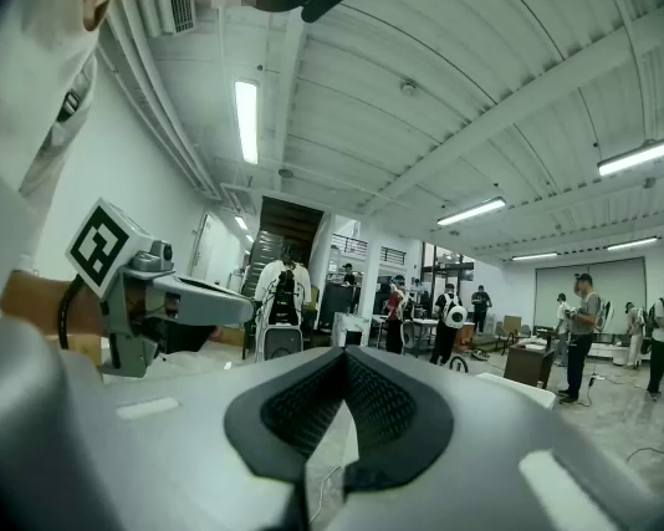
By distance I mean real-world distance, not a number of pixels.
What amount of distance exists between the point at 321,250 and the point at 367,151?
7.278 feet

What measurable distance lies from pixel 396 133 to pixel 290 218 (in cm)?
282.6

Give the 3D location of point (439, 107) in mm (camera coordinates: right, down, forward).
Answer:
(919, -1371, 1166)

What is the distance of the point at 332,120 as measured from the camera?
1.606 metres

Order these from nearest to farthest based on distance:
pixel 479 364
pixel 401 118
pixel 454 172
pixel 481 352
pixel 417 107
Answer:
pixel 417 107
pixel 401 118
pixel 454 172
pixel 479 364
pixel 481 352

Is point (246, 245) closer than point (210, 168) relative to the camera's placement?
No

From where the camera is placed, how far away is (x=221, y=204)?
4.228 m

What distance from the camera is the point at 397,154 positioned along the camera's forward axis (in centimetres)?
193.6

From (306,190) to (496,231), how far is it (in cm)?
406.9

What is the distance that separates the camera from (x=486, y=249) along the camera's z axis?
4.178m

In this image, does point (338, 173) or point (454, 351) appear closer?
point (338, 173)

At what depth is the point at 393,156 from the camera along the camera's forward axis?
196.9 centimetres

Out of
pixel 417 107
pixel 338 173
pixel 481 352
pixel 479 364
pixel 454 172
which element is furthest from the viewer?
pixel 481 352

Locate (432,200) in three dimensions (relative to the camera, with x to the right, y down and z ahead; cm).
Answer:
(164.0, -105.6, 273.4)

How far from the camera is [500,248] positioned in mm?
3828

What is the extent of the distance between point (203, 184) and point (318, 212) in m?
2.283

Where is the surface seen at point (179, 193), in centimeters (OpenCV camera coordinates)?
(-270.4, -121.7, 270.4)

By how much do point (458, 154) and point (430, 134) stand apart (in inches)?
13.76

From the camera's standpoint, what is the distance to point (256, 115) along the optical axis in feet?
4.224

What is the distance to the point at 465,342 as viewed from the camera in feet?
12.985

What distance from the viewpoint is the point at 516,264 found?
4134 mm

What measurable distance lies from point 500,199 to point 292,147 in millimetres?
2713

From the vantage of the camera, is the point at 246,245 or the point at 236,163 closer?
the point at 236,163
